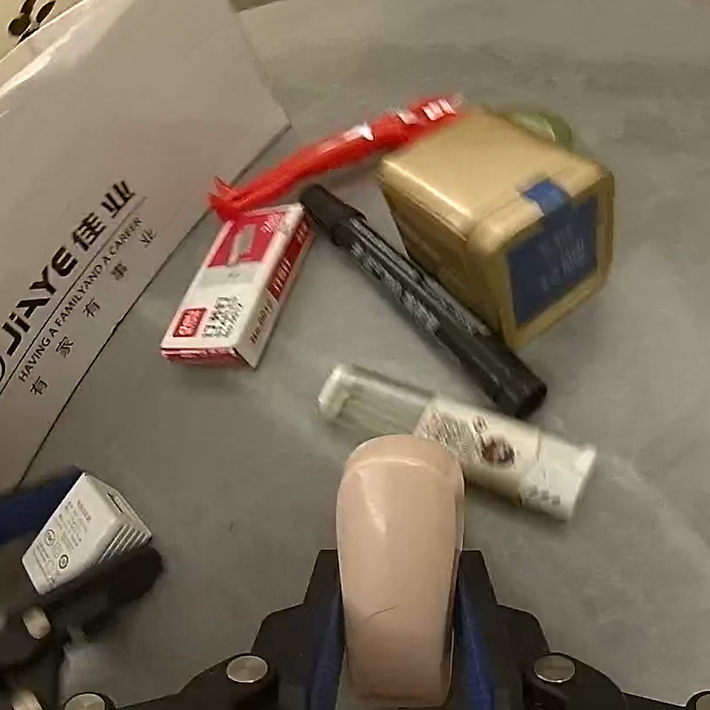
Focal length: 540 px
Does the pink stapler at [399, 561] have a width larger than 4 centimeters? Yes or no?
no

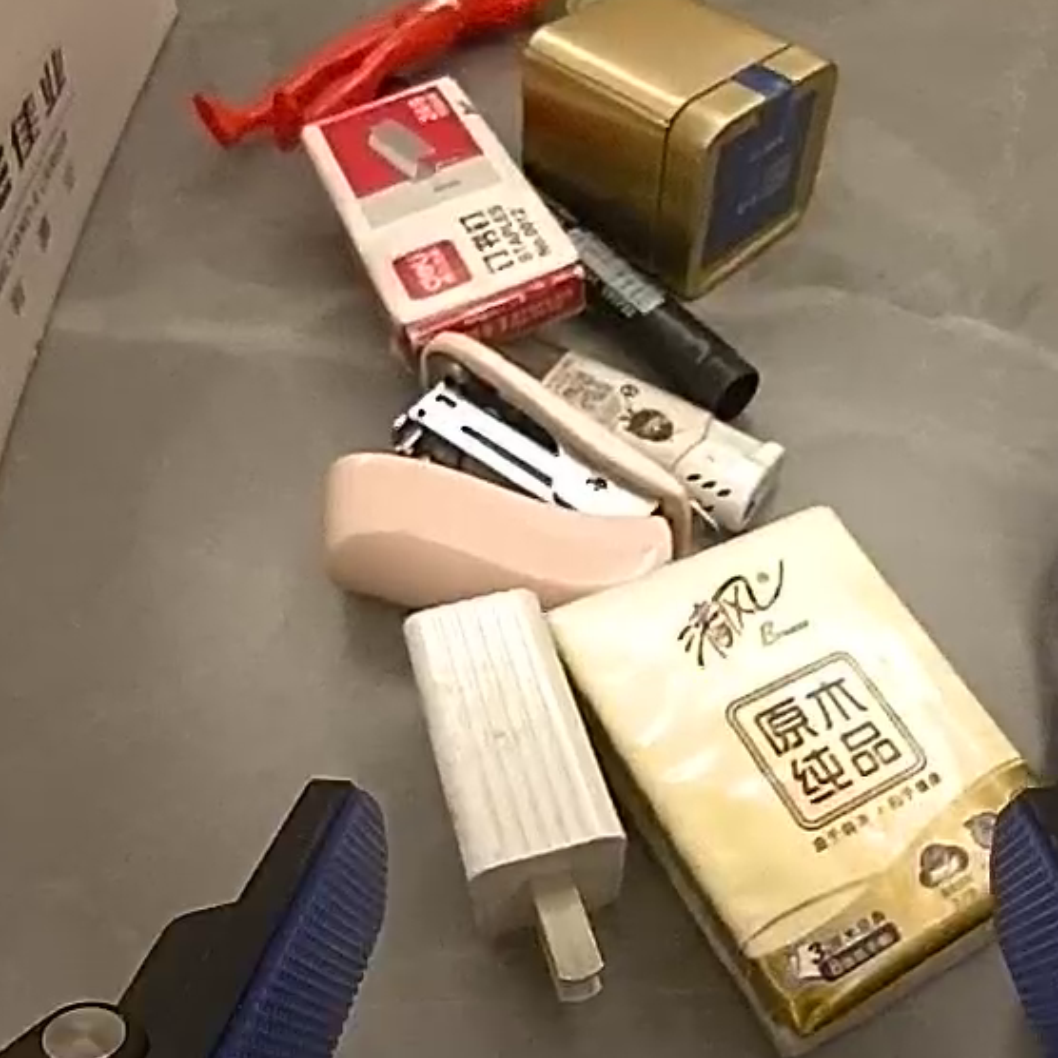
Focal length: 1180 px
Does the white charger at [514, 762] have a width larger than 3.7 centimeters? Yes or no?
no

